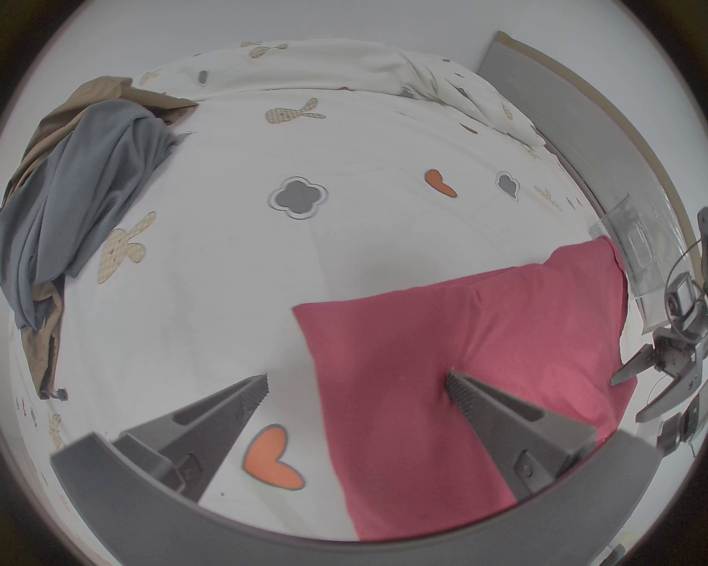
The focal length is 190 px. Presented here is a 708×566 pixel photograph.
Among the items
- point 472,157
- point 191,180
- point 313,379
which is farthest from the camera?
point 472,157

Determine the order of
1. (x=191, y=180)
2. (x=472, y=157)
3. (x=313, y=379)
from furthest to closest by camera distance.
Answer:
1. (x=472, y=157)
2. (x=191, y=180)
3. (x=313, y=379)

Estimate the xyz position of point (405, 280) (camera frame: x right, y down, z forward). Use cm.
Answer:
(3.6, -0.2, 13.2)

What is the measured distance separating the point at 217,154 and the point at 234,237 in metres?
0.129

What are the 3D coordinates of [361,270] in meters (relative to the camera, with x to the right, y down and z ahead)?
(0.006, -0.009, 0.130)

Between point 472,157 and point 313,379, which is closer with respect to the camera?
point 313,379

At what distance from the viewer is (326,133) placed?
190mm

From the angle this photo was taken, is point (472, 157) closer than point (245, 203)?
No

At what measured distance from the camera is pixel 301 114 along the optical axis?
205 millimetres

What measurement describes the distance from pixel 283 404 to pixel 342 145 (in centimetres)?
23.9

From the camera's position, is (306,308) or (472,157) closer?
(306,308)

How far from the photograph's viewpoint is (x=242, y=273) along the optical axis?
0.381 feet

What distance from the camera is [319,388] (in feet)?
0.318

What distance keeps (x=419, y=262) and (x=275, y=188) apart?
0.439 feet

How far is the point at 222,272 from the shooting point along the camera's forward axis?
114mm

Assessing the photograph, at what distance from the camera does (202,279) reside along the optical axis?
11.0 cm

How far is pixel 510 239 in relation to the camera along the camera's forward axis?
0.559ft

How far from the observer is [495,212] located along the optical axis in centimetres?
18.3

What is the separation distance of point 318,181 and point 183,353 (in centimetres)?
16.8

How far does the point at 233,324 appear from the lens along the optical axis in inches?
4.09

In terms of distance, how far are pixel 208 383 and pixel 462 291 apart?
0.548ft

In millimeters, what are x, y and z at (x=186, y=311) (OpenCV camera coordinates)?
(-110, 18, 101)

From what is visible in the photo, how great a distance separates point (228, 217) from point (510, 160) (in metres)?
0.464
